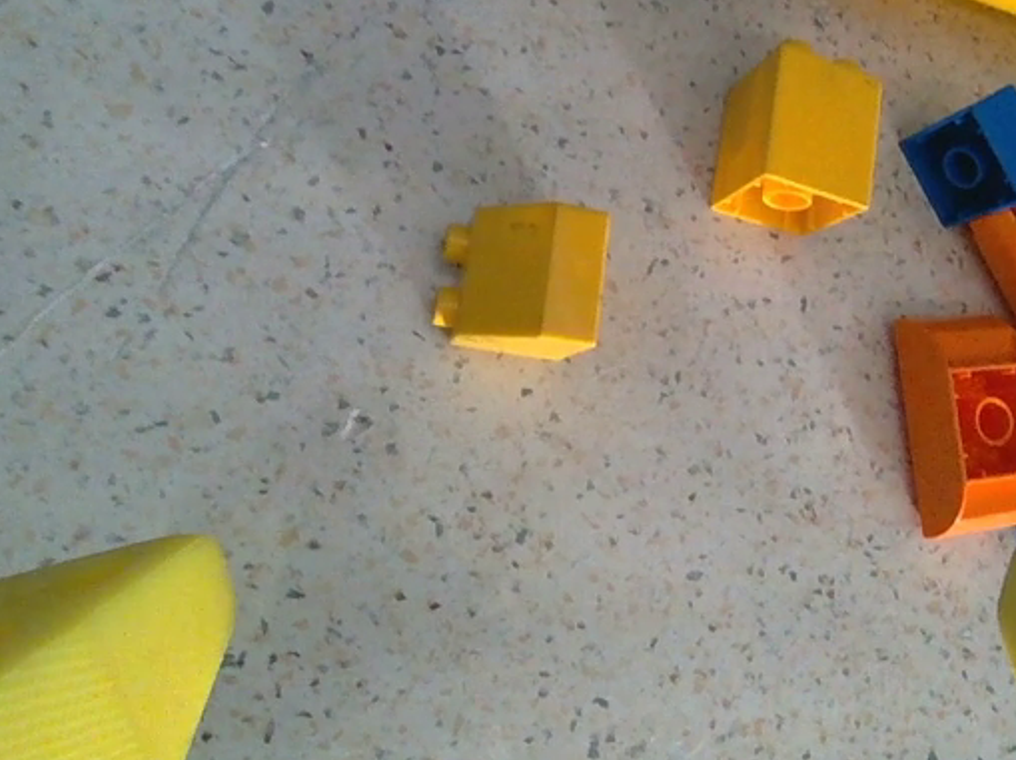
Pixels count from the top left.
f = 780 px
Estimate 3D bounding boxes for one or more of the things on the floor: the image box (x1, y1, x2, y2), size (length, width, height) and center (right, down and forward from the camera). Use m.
yellow toy block: [433, 203, 609, 359], [0.034, 0.033, 0.031], [0.002, -0.022, 0.184] m
yellow toy block: [711, 40, 880, 233], [0.040, 0.034, 0.032], [0.077, -0.064, 0.202] m

